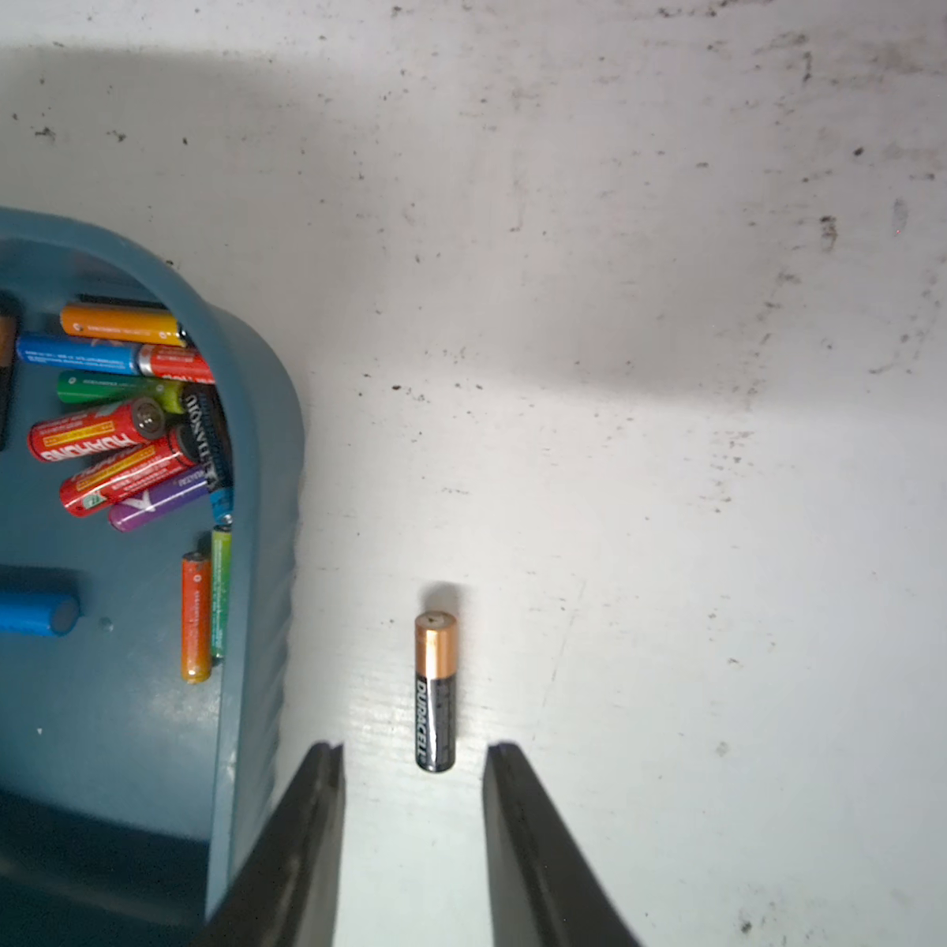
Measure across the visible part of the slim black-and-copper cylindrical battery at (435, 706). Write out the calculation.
Physical size: about 5.0 cm
Edge pixels: (435, 772), (437, 611)
Size in the image = sqrt((437 - 435)^2 + (772 - 611)^2) = 161 px
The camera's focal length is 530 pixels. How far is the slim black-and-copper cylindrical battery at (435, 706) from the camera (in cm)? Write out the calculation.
Distance = focal length * physical size / size in the image = 530 * 5.0 / 161 = 16.5 cm
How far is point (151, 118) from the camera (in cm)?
16.8
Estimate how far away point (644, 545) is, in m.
0.166
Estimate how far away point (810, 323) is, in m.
0.151
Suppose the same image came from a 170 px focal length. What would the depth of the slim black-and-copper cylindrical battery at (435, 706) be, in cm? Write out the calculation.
Distance = focal length * physical size / size in the image = 170 * 5.0 / 161 = 5.3 cm
